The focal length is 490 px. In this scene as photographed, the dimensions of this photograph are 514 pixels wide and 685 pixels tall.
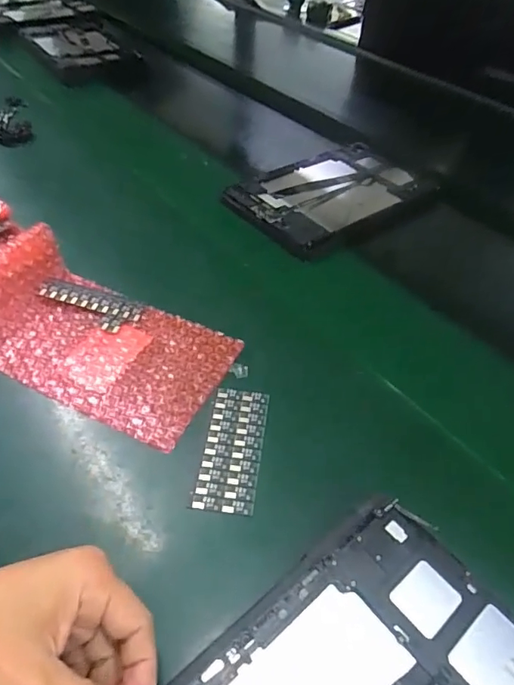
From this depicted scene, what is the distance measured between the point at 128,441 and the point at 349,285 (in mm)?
253

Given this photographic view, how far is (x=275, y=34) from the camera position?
3.689ft

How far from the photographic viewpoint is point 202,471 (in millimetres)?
336

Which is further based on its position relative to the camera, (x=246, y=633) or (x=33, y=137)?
(x=33, y=137)

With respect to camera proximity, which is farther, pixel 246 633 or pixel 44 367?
pixel 44 367

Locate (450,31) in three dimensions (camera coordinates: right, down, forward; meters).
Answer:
(0.372, -0.597, 0.940)

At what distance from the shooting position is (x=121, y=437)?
1.170 feet

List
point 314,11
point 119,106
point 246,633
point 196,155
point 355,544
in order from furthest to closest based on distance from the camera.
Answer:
1. point 314,11
2. point 119,106
3. point 196,155
4. point 355,544
5. point 246,633

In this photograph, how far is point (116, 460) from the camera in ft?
1.133

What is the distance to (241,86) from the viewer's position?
33.33 inches

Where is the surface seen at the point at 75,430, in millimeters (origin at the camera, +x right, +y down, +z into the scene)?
(-134, 65, 360)

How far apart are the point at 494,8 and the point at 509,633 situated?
102.4cm

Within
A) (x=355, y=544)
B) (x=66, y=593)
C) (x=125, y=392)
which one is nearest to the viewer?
(x=66, y=593)

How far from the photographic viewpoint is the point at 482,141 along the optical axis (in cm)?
79.9

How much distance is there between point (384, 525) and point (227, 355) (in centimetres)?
17.9

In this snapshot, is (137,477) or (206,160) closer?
(137,477)

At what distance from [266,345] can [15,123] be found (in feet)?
1.677

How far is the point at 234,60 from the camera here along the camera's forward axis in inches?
38.37

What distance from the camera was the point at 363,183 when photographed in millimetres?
595

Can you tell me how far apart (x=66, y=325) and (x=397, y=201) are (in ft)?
1.301

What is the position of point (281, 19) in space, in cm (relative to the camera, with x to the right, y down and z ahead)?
(5.6, -74.1, 112.2)

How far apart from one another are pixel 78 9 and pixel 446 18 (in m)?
0.744

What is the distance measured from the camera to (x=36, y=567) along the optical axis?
8.82 inches
